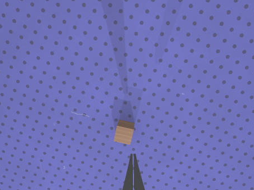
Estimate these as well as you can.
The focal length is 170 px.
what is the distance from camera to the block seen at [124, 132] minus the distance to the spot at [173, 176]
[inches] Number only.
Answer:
-1.3
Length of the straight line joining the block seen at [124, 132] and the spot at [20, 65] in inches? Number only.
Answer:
6.1
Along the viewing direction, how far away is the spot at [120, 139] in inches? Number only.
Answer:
8.3
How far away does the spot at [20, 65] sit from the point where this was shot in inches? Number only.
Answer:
8.8
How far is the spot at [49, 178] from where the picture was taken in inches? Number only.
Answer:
10.2
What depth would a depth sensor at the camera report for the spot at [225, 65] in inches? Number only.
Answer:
7.9
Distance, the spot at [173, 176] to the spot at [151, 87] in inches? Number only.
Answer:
5.2
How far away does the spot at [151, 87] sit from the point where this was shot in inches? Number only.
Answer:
8.5
